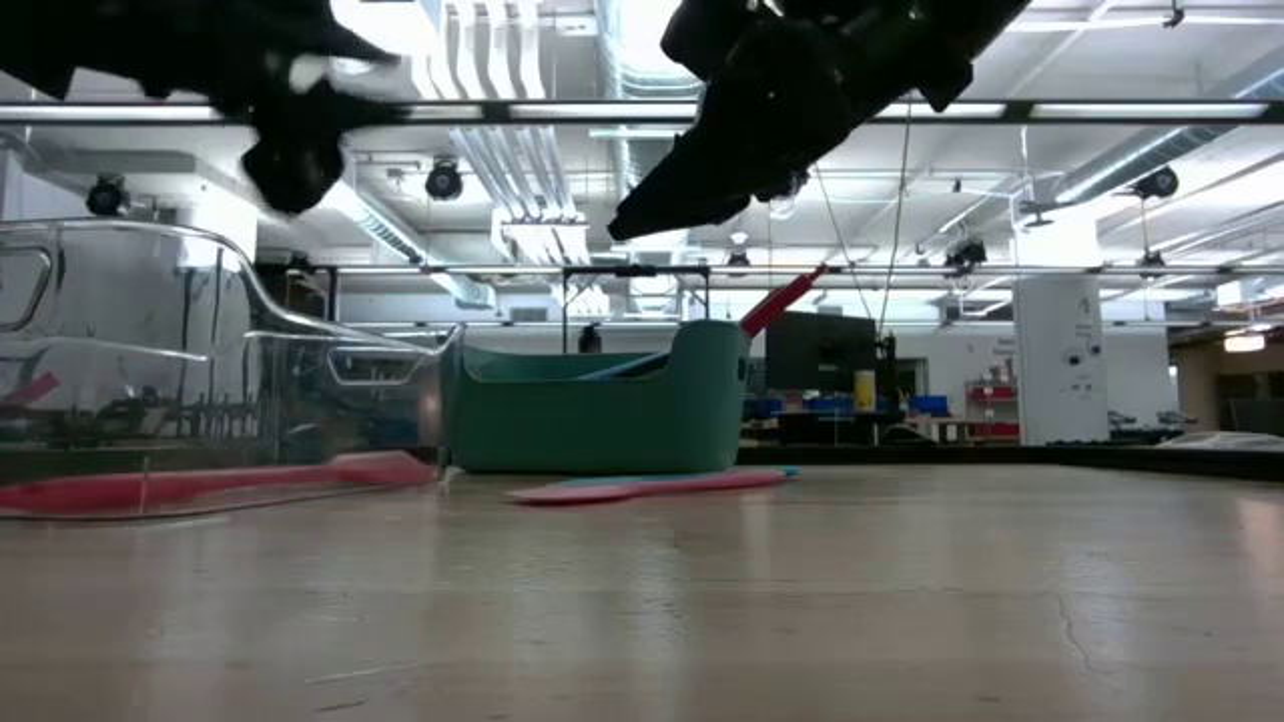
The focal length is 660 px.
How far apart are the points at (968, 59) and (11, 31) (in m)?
0.517
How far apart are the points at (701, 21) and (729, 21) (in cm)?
1.5
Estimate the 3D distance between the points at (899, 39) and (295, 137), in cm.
33.6
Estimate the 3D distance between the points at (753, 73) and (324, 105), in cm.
23.9
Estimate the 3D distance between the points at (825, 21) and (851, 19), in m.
0.034
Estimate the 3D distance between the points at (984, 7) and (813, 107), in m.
0.161
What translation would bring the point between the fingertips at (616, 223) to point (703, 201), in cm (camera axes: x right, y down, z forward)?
4.4, -0.4, -3.5
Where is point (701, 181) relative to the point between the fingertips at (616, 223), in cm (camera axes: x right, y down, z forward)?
4.3, -1.3, -3.5
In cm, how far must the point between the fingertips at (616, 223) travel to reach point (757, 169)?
8.3
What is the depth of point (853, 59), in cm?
34.6
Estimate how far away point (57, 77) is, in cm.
37.5
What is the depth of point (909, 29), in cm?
35.0
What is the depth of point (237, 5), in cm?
31.2
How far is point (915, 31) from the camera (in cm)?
35.1
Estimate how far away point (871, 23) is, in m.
0.350
